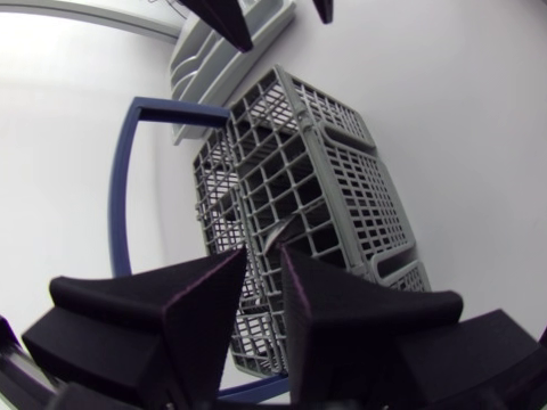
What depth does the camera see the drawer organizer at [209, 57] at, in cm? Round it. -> It's about 41 cm away.
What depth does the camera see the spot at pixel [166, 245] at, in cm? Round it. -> It's about 67 cm away.
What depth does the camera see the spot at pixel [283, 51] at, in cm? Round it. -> It's about 34 cm away.
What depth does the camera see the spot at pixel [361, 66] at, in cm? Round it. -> It's about 24 cm away.
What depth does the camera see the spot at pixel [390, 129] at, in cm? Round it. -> It's about 23 cm away.
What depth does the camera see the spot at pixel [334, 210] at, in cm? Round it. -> It's about 14 cm away.
